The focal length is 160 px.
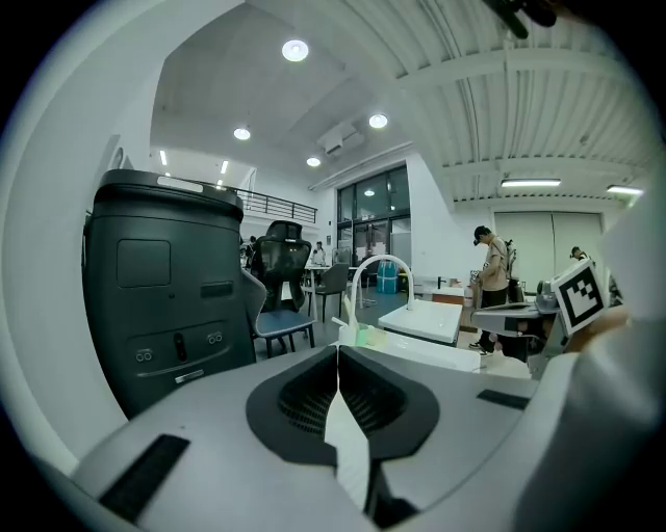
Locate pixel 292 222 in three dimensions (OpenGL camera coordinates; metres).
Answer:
(-0.355, 0.394, -1.287)

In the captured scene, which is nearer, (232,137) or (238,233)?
(238,233)

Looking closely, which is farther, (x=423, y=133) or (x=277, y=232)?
(x=423, y=133)

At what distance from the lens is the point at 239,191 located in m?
4.980

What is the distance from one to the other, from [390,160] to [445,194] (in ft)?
8.981

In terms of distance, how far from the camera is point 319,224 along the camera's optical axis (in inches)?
270.85

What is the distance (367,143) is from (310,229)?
4.112 meters

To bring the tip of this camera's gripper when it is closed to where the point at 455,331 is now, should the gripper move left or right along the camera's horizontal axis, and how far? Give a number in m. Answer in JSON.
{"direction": "right", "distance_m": 0.592}

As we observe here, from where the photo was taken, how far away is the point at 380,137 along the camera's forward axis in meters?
4.270

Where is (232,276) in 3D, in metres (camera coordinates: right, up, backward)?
(-0.367, -0.029, -0.509)

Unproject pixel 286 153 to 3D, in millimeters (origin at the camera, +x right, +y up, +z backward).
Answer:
(-1877, 4552, -5210)

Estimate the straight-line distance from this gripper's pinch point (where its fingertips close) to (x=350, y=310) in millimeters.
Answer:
388

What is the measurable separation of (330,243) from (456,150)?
5.291 meters

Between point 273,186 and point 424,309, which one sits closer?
point 424,309

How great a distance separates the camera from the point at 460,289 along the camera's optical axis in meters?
1.840

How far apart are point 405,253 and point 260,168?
6.135 meters

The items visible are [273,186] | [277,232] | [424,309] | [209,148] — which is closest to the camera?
[424,309]

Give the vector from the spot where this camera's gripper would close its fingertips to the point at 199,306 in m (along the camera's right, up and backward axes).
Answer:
(-0.424, -0.061, -0.280)

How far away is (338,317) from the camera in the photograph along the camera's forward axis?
7.471ft

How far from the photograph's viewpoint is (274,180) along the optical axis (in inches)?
222.23

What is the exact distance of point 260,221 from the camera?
5.440 meters

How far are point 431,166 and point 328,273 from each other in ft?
7.589

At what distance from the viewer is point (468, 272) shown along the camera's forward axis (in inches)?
132.18

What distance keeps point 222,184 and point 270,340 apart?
6.415 meters

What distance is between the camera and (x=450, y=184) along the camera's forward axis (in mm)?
2625

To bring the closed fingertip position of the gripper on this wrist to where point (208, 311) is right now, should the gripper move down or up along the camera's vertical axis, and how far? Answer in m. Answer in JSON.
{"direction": "down", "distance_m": 0.082}

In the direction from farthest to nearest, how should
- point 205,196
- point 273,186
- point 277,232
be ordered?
point 273,186 → point 277,232 → point 205,196
